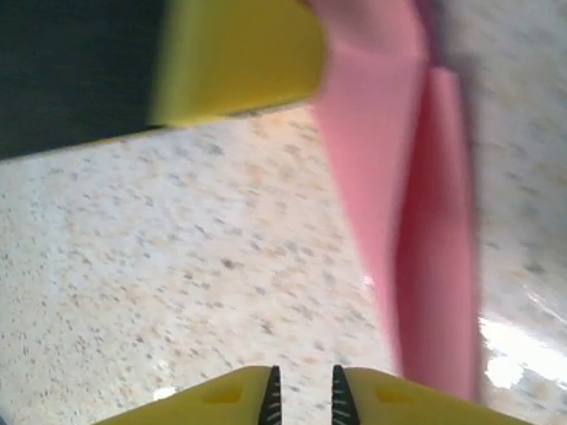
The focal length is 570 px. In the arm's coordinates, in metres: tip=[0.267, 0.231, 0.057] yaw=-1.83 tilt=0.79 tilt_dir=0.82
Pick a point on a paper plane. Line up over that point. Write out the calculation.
Paper plane: at (391, 164)
Going straight down, the gripper lands at: (446, 315)
Error right in the image ≈ -0.013 m
Error up in the image ≈ 0.034 m
Image right, in the arm's axes = (cos(yaw), sin(yaw)) = (cos(-1.83), sin(-1.83)) = (-0.256, -0.967)
Image up, in the arm's axes = (-sin(yaw), cos(yaw)) = (0.967, -0.256)
Move = error right * image right + error up * image up = -0.013 * (-0.256, -0.967) + 0.034 * (0.967, -0.256) = (0.036, 0.004) m
Target = tip + move = (0.267, 0.231) + (0.036, 0.004) = (0.303, 0.235) m
Length of the move = sqrt(0.036^2 + 0.004^2) = 0.036 m
Already lined up (within 0.02 m)? 0.036 >= 0.02, so no
